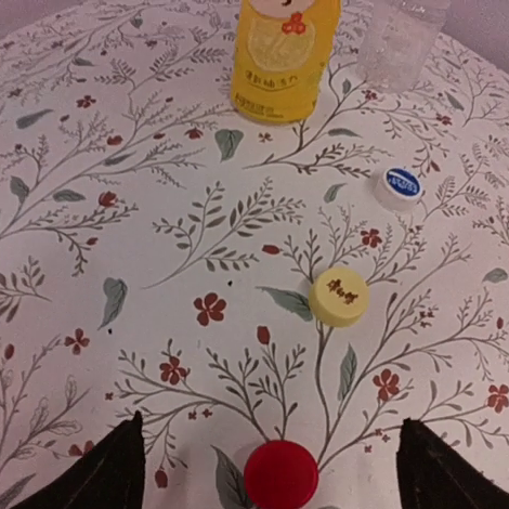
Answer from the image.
> Measure the orange-filled bottle at (285,40) to the yellow cap at (340,295), straight line.
Somewhere around 15.4 centimetres.
> Grasp planning: width of the yellow cap at (340,295)?
3.1 centimetres
